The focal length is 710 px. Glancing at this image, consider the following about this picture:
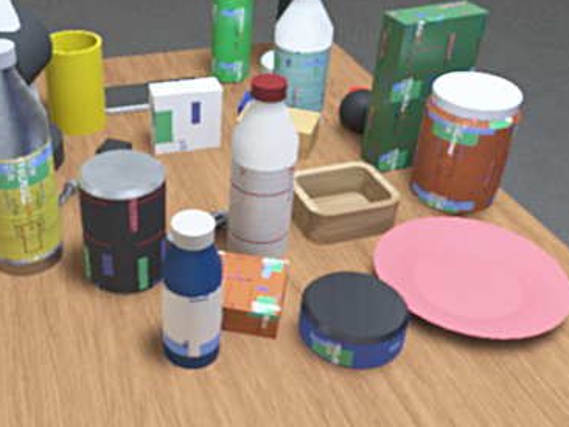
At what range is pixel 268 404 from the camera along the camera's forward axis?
0.53 metres

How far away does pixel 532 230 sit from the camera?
2.440 ft

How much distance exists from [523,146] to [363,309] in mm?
1797

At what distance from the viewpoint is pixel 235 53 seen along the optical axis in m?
0.95

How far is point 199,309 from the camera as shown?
0.51 m

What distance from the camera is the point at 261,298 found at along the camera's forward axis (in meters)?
0.58

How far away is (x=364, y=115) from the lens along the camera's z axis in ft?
2.78

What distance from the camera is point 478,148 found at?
2.316 feet

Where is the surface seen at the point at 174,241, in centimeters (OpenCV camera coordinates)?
(-7.7, 2.0, 49.2)

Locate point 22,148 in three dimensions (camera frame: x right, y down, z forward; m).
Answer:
(-0.211, -0.053, 0.547)

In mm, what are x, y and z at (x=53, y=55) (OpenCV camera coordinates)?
(-261, -181, 773)

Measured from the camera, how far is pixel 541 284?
65.7 cm

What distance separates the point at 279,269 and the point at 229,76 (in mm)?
430

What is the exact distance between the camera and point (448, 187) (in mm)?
734
